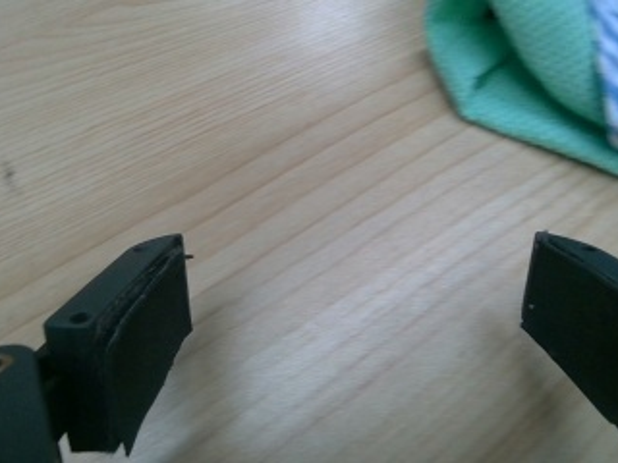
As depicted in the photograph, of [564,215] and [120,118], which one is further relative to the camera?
[120,118]

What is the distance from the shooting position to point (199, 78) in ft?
0.502

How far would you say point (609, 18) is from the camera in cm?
12.3

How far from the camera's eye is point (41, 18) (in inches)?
6.82

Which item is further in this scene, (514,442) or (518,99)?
(518,99)

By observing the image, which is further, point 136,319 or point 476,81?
point 476,81

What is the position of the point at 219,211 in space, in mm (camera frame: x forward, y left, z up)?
(126, 27, 6)

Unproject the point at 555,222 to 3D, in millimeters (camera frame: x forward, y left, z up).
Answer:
(120, -71, 3)

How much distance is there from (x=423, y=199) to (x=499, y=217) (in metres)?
0.022

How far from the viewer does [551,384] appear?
99mm

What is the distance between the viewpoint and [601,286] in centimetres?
7.2

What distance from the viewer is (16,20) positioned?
0.173 metres

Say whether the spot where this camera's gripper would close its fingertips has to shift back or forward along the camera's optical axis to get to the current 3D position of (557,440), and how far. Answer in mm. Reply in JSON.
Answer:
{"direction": "back", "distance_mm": 20}

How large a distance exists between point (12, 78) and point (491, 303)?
0.600 ft

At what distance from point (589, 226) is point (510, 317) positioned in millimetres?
39

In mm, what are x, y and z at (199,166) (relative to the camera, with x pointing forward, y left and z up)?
(134, 35, 21)

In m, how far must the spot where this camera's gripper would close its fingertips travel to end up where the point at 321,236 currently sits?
0.011

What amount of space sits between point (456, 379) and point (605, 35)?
0.106m

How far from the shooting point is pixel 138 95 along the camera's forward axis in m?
0.150

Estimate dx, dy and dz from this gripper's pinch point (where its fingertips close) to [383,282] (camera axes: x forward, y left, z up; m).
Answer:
(0.000, -0.010, -0.006)

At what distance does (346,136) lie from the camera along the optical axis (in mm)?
138

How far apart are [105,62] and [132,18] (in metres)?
0.027

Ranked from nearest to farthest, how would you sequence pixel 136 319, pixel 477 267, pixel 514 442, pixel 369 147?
pixel 136 319, pixel 514 442, pixel 477 267, pixel 369 147

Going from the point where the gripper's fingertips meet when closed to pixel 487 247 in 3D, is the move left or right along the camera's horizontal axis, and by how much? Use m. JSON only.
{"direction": "right", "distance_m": 0.040}

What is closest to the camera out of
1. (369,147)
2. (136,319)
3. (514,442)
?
(136,319)

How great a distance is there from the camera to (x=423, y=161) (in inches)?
5.19

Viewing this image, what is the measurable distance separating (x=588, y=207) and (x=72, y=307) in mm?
133
